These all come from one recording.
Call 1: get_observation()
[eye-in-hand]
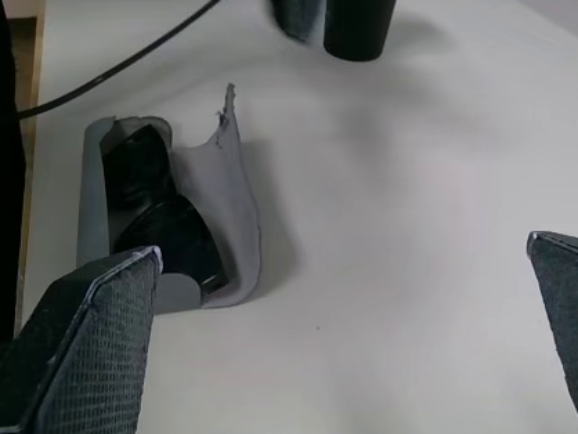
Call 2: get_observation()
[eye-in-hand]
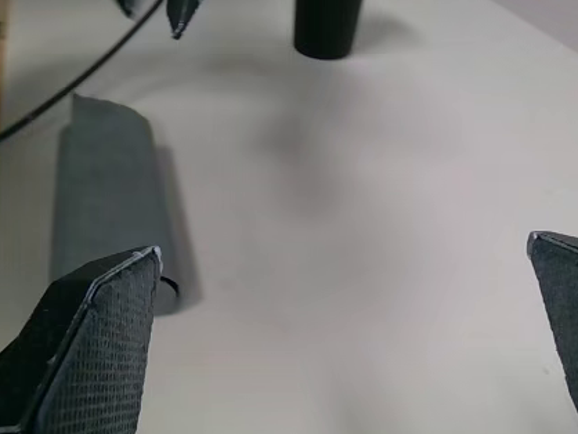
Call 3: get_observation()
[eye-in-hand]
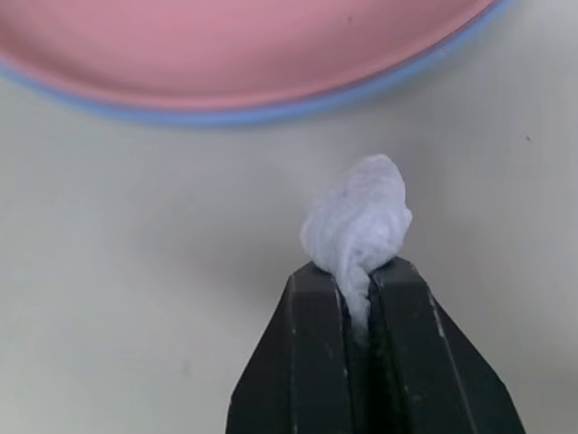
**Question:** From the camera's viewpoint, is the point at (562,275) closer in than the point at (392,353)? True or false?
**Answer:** False.

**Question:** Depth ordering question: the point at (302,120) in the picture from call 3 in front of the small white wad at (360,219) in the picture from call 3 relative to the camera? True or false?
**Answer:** False.

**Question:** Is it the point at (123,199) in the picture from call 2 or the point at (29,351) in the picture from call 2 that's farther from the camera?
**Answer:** The point at (123,199) in the picture from call 2.

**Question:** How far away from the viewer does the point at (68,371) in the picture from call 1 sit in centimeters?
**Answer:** 6.3 centimetres.

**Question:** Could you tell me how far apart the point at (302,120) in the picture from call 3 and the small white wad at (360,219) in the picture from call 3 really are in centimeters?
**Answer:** 6.9 centimetres.

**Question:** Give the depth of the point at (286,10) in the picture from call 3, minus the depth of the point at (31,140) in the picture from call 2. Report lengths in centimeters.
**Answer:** -22.3 centimetres.

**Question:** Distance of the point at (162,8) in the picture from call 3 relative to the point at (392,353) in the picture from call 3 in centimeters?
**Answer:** 13.8 centimetres.

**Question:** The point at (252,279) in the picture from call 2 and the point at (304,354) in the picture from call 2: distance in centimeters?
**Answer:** 5.5 centimetres.

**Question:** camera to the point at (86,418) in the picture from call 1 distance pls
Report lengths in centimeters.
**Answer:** 6.6 centimetres.

